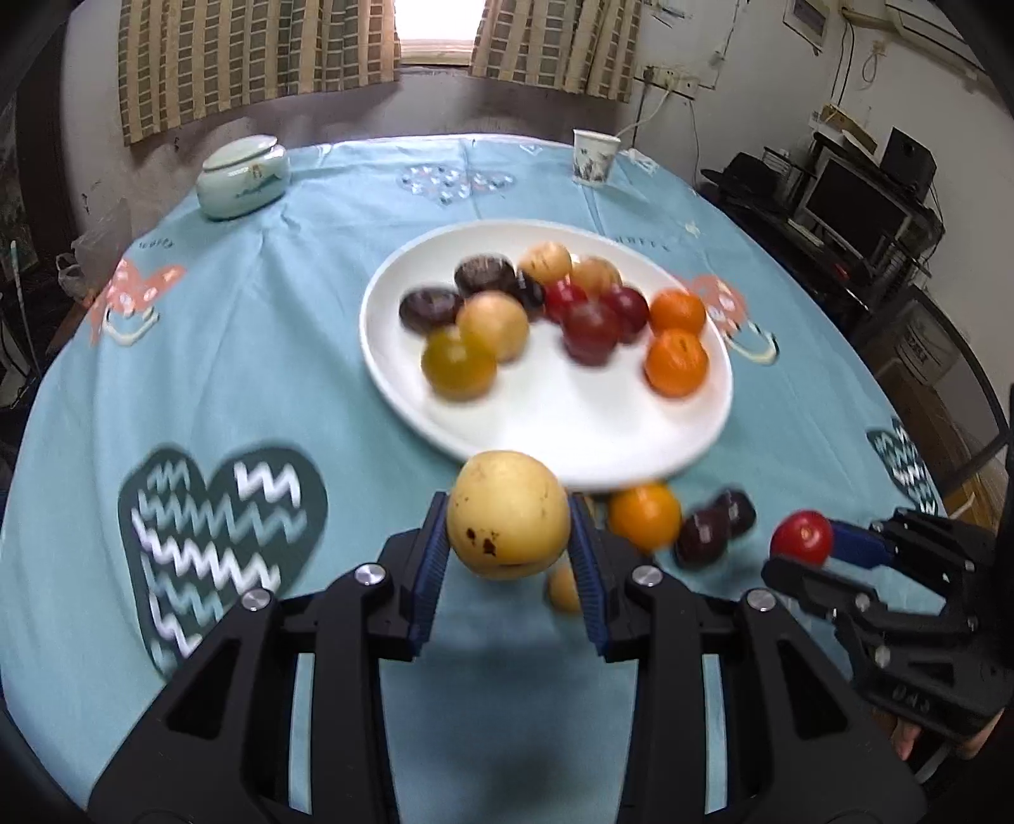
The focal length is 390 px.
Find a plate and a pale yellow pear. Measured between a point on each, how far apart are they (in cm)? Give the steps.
Plate: at (558, 438), depth ≈ 22.0 cm
Pale yellow pear: at (507, 514), depth ≈ 9.4 cm
Gap in the image plane ≈ 3.0 cm
Depth gap = 22.0 − 9.4 = 12.6 cm
Total distance = √(gap in the image plane² + depth gap²) = √(3.0² + 12.6²) = 13.0 cm
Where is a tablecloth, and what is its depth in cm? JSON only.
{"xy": [267, 330], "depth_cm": 24.8}
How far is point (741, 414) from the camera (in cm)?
25.9
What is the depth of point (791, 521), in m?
0.125
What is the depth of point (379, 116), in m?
0.848
